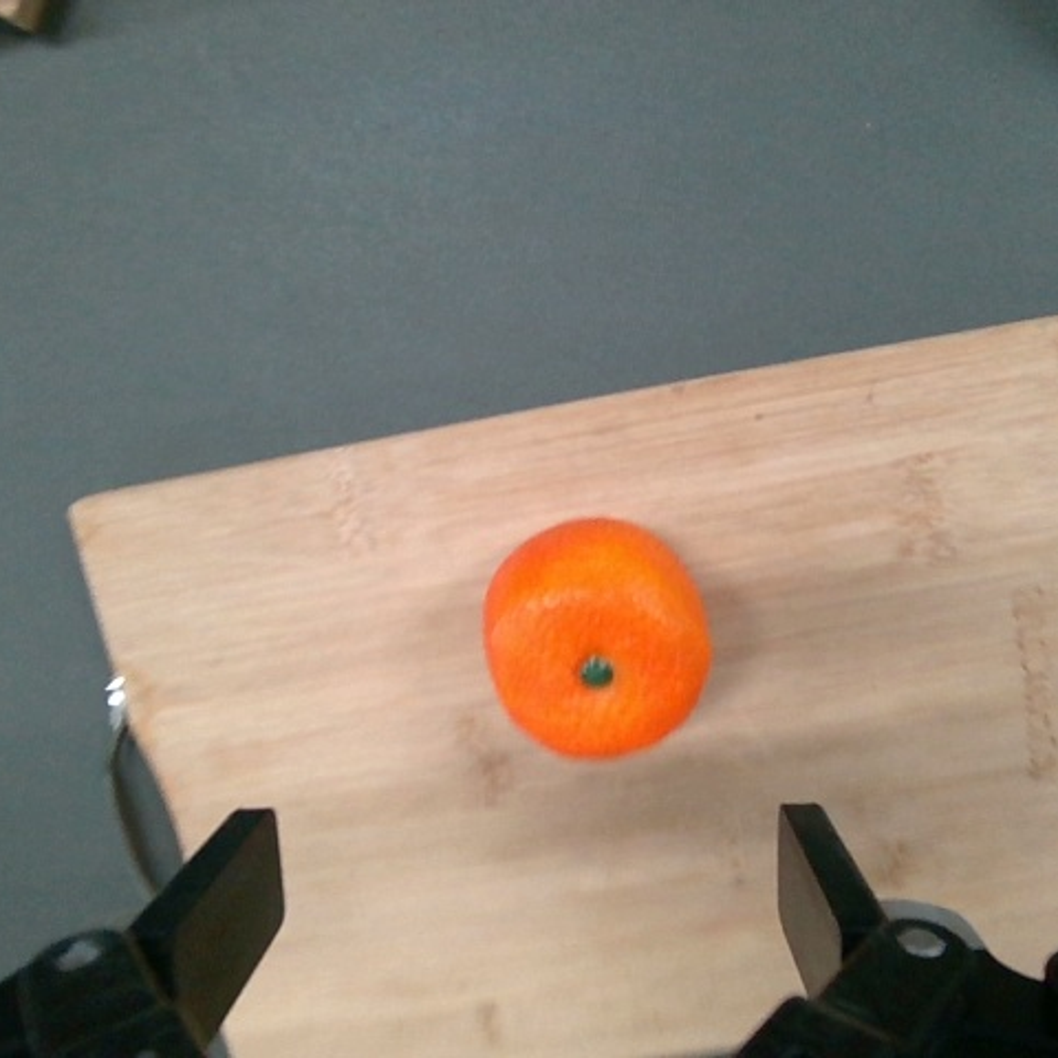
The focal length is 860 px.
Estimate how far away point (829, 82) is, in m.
0.27
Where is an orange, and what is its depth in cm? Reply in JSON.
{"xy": [596, 638], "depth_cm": 22.9}
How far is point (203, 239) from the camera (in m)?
0.28
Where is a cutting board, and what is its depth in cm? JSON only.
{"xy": [880, 512], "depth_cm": 27.5}
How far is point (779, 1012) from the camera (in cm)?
8.6
